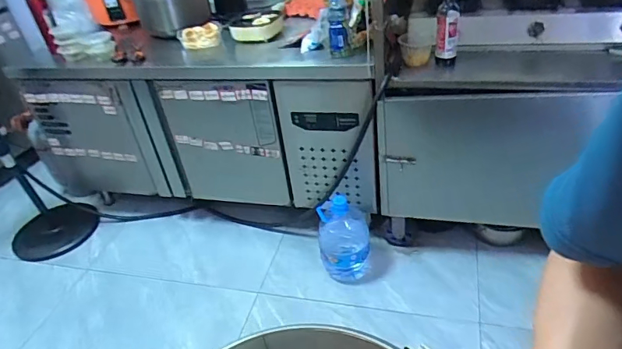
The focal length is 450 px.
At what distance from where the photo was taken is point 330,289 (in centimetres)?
168.7

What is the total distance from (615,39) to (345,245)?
1076 millimetres

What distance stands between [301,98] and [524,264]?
99.7 cm

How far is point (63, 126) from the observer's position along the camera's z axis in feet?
6.222

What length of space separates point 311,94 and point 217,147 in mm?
479

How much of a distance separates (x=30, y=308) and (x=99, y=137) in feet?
2.432

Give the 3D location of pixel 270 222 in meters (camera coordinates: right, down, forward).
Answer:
(-0.173, 0.207, 1.943)

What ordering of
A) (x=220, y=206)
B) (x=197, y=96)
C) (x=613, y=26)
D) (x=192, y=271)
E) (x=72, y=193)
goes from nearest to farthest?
(x=613, y=26) < (x=197, y=96) < (x=192, y=271) < (x=220, y=206) < (x=72, y=193)

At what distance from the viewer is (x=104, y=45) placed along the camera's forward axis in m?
1.711

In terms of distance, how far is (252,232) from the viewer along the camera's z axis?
2.008 meters

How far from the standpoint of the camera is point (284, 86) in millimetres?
1503

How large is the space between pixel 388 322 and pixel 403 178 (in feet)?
1.605

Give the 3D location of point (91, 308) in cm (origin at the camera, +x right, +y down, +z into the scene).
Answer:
(-85.5, 52.1, 175.4)

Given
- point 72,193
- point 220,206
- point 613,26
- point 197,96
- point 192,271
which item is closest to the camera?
point 613,26

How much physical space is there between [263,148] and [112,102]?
1.992 feet

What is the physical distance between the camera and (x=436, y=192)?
5.157 ft

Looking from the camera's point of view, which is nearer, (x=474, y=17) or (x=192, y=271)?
(x=474, y=17)

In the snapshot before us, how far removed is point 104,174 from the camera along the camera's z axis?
6.678 ft

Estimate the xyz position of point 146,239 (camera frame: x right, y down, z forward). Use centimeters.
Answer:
(-74.3, 29.3, 202.8)

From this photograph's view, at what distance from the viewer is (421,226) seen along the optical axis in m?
1.836

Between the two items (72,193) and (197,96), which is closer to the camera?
(197,96)

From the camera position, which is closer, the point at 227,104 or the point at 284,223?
the point at 227,104

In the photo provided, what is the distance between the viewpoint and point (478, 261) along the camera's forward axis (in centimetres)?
166.1
